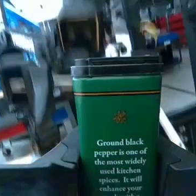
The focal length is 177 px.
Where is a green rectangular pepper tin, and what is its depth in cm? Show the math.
Pixel: (117, 128)
Edges: (78, 126), (159, 126)
Apparent size = 159 − 78 = 81 px
Real size ≈ 2.8 cm
Distance = focal length × real size / apparent size = 177 × 2.8 / 81 = 6.1 cm
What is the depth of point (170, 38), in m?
4.896
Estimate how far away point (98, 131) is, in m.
0.060
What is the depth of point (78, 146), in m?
0.072
